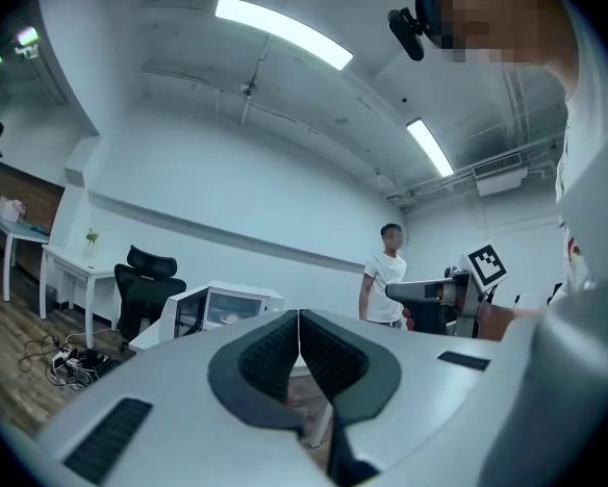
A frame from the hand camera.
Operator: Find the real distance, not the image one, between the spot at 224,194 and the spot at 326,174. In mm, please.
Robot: Around 1604 millimeters, point to point.
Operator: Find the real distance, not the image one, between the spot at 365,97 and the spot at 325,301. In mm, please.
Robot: Around 2882 millimeters, point to point.
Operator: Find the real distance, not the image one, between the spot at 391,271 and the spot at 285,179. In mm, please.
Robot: Around 1713 millimeters, point to point.
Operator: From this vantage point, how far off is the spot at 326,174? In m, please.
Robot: It's roughly 2.42 meters from the lens.
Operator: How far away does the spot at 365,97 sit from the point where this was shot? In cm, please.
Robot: Maybe 147 centimeters.
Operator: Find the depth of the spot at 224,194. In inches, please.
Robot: I'd say 65 inches.
